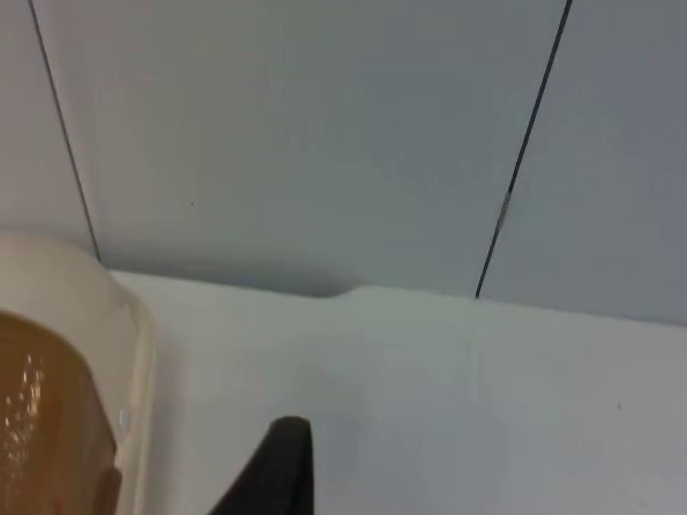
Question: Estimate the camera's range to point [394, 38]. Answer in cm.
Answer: About 52.8 cm.

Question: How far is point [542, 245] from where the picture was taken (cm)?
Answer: Maybe 65.5 cm.

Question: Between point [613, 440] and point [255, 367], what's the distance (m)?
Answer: Just about 0.321 m.

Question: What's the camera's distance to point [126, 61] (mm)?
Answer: Depth: 571 mm.

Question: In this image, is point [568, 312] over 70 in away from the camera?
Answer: no

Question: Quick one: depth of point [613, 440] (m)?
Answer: Roughly 0.610 m.

